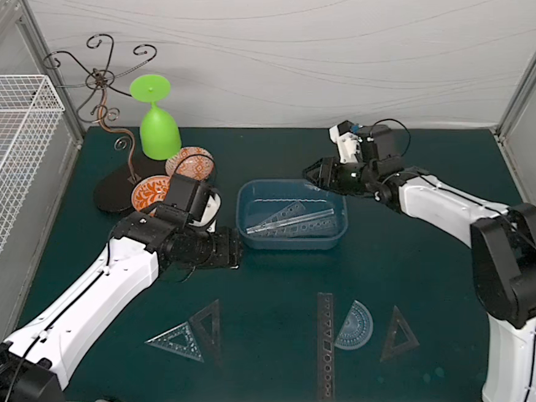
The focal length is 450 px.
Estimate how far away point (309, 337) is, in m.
0.89
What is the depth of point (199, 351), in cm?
86.0
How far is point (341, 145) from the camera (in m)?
0.91
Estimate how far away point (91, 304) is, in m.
0.48
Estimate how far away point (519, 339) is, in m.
0.57
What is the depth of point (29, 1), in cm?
96.4
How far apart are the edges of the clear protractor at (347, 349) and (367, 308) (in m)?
0.09
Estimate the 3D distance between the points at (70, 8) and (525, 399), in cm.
110.2
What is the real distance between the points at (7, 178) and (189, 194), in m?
0.27
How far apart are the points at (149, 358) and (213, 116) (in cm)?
62.1
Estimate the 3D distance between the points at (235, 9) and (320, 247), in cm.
56.0
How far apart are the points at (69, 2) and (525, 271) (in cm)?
98.8
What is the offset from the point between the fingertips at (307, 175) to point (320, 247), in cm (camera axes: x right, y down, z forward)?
3.1, 16.1, 3.5
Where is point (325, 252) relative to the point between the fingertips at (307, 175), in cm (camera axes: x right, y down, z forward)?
4.2, 17.3, 3.1
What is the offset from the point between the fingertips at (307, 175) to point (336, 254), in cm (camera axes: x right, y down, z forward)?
6.8, 17.7, 3.1
